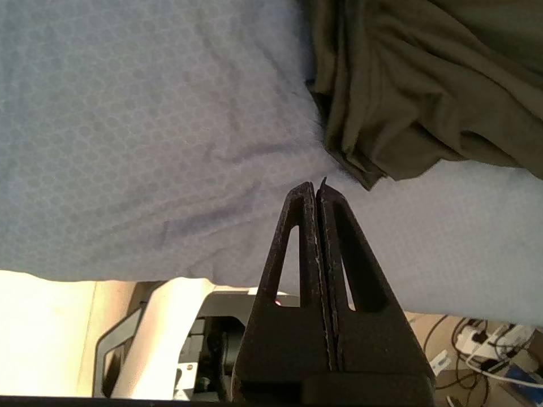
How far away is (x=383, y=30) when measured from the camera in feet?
0.775

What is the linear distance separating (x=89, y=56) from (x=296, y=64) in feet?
0.398

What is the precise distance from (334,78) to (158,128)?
0.113 m

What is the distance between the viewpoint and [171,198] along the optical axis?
0.242m

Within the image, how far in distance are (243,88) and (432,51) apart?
0.131 m

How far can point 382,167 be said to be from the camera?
0.837ft

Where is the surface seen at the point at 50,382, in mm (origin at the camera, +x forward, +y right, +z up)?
(855, -512, -417)

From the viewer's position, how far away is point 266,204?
10.16 inches

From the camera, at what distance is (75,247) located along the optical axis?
0.251 meters

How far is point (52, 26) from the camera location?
19.6cm

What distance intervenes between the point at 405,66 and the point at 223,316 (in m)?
0.608

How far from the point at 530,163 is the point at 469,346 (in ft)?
4.142

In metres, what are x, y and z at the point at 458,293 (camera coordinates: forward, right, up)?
(0.373, 0.194, -0.093)

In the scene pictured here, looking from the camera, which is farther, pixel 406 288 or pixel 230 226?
pixel 406 288

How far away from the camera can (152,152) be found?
0.755 ft

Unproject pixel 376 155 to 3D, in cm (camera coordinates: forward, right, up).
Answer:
(24.9, 7.2, 3.2)

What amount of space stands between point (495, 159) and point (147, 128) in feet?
0.873

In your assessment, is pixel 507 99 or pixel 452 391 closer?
pixel 507 99

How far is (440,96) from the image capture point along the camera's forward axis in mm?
247

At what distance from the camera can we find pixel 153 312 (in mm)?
655

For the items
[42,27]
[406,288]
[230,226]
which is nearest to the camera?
[42,27]

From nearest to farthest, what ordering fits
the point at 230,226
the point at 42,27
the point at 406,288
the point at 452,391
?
the point at 42,27
the point at 230,226
the point at 406,288
the point at 452,391
